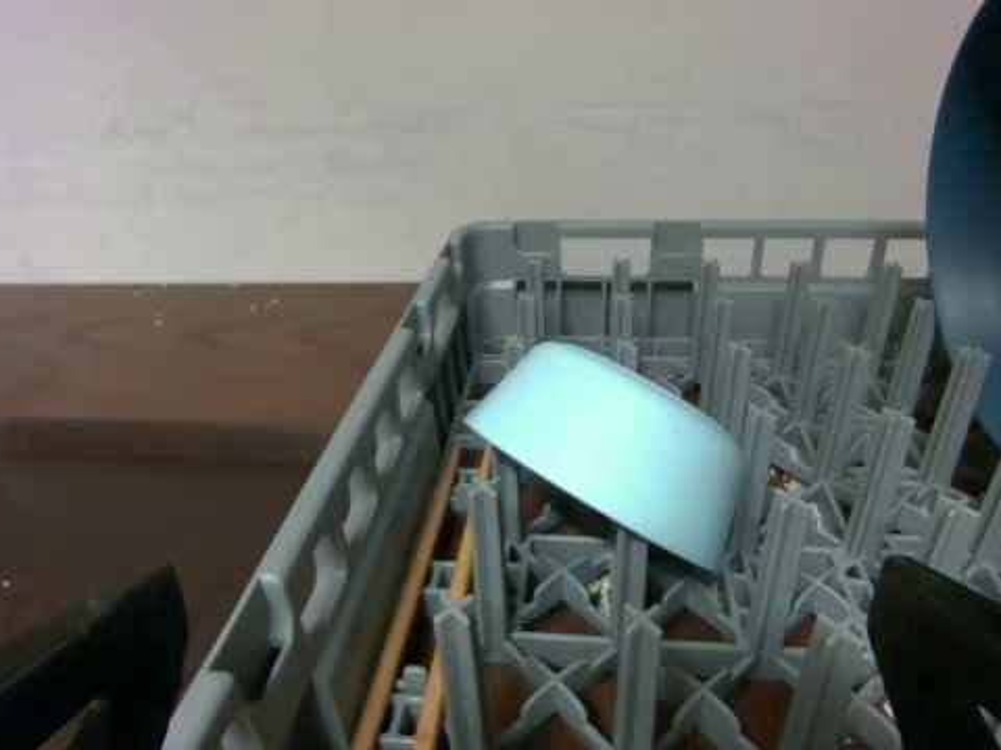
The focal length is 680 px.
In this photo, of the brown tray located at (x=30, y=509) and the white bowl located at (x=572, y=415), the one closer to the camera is the white bowl.
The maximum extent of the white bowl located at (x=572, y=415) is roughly 98 mm.
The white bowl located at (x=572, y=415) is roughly 49 mm across.
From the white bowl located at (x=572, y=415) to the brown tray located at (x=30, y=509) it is 324 mm.
